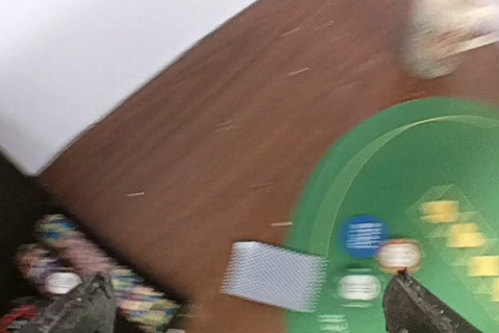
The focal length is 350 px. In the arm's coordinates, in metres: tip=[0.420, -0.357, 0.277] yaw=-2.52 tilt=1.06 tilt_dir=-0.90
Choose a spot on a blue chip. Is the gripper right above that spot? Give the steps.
Blue chip: pixel (365, 233)
Spot straight below the gripper: (276, 326)
Error right in the image ≈ 0.097 m
Error up in the image ≈ 0.091 m
Image right, in the arm's axes = (cos(yaw), sin(yaw)) = (cos(-2.52), sin(-2.52)) = (-0.813, -0.582)
Image up, in the arm's axes = (-sin(yaw), cos(yaw)) = (0.582, -0.813)
Move = error right · image right + error up · image up = 0.097 · (-0.813, -0.582) + 0.091 · (0.582, -0.813) = (-0.026, -0.130) m
New position = tip + move = (0.420, -0.357) + (-0.026, -0.130) = (0.394, -0.487) m
Length of the move = √((-0.026)² + (-0.130)²) = 0.133 m
Lined up (within 0.02 m)? 0.133 ≥ 0.02, so no
